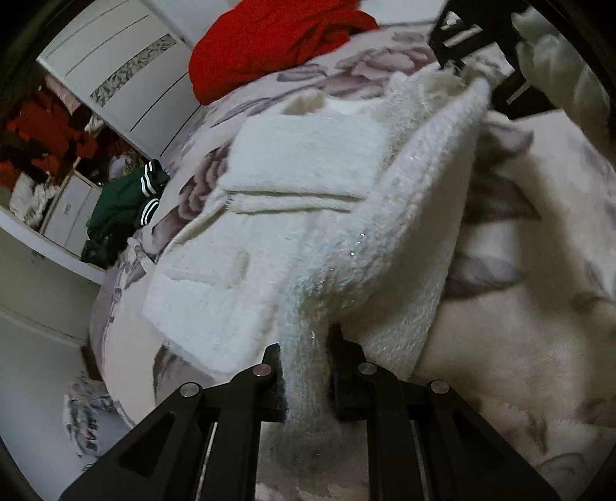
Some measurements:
> How far do you reckon pixel (139, 189) is from the cardigan at (308, 215)?
62.0 centimeters
> Roughly how far is the green garment at (123, 208) from pixel (287, 359) in the actual scene?
74.6 centimeters
